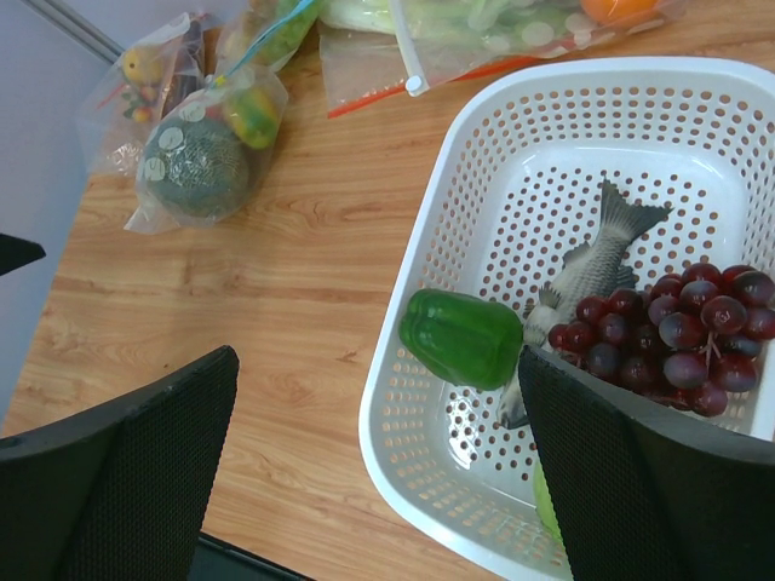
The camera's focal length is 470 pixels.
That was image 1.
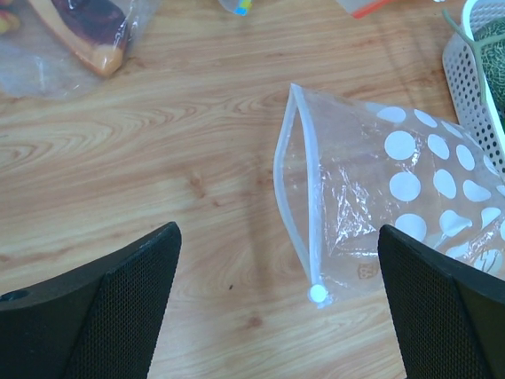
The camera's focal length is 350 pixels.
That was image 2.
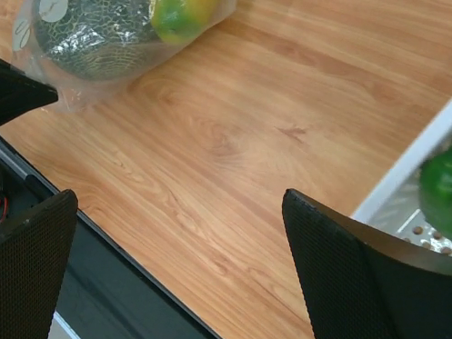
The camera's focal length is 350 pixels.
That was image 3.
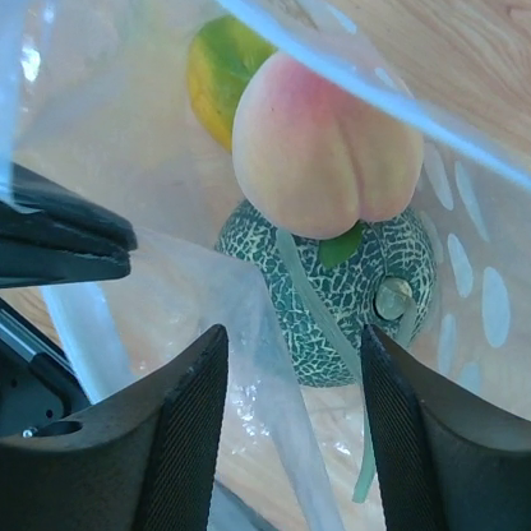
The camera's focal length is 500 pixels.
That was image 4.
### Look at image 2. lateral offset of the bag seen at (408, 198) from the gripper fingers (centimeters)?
Right by 12.1 cm.

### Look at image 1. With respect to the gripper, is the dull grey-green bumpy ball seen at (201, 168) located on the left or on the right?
Left.

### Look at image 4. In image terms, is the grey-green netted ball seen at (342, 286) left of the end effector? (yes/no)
No.

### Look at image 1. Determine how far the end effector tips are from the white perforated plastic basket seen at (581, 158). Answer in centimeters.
34.5 cm.

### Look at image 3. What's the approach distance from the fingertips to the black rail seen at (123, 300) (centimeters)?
4.8 cm.

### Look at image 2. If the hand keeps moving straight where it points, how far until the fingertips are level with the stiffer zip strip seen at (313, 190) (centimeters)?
12.2 cm.

